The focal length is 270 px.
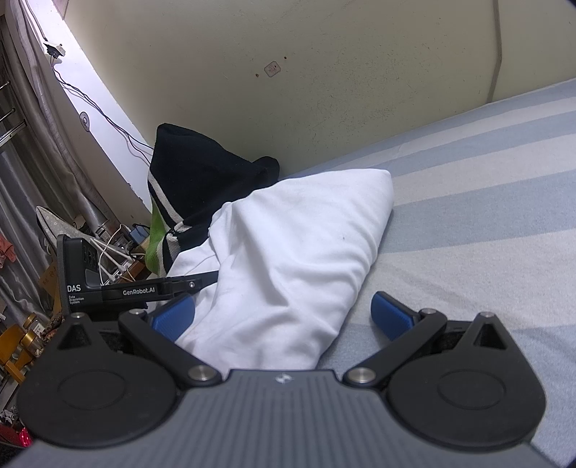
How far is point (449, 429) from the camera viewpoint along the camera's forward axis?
0.035 meters

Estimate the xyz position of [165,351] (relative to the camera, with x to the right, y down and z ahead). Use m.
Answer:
(-0.034, 0.033, 0.066)

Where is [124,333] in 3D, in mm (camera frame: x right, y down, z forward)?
(-55, 34, 75)

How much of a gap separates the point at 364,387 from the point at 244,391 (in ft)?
0.090

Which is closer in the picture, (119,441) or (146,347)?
(119,441)

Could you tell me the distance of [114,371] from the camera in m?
0.049

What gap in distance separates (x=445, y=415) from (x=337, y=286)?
12.4 cm

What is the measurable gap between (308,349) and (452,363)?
9.6 centimetres

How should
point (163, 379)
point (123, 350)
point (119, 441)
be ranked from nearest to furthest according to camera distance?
1. point (119, 441)
2. point (163, 379)
3. point (123, 350)

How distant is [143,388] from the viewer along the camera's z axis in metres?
0.047

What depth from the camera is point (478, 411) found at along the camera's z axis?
36 millimetres

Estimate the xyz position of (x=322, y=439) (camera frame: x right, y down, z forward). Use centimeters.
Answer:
(0.6, 3.7, 3.8)

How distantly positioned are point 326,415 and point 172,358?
0.043 metres

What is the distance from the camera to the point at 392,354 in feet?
0.217

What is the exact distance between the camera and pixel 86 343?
6.8 centimetres

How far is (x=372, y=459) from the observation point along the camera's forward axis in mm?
33

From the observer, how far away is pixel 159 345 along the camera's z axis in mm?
68

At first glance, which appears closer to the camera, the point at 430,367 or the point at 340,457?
the point at 340,457

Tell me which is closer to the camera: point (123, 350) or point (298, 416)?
point (298, 416)

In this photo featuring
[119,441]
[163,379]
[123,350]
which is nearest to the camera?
[119,441]

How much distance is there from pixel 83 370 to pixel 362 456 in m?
0.066

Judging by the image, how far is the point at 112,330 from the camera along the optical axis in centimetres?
7.6

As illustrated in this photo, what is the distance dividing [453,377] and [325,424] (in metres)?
0.033
